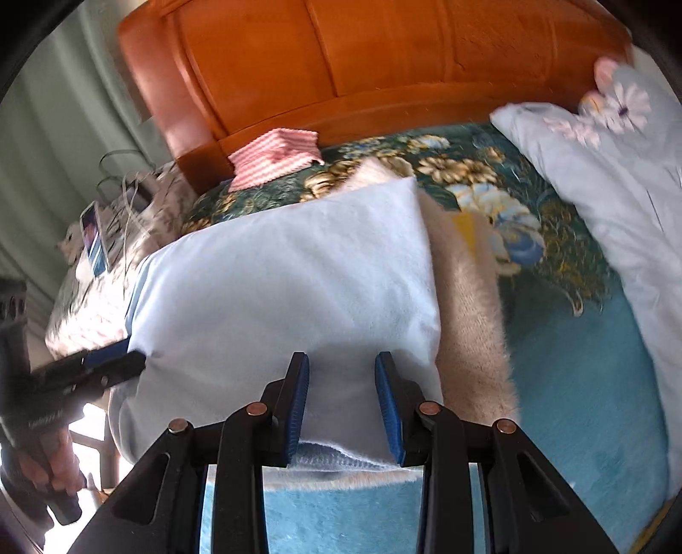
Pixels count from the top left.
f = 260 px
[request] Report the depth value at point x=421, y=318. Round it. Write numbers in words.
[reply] Four inches.
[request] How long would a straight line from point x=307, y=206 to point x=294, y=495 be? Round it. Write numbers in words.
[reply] Ten inches.
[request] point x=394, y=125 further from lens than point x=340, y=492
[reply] Yes.
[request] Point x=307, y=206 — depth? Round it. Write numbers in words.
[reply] Six inches.
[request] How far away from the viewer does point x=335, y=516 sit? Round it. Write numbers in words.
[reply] Seven inches.
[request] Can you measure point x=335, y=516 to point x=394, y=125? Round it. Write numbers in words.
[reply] Twenty-eight inches.
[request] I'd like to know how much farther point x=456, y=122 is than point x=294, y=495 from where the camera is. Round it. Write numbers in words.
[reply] Twelve inches.
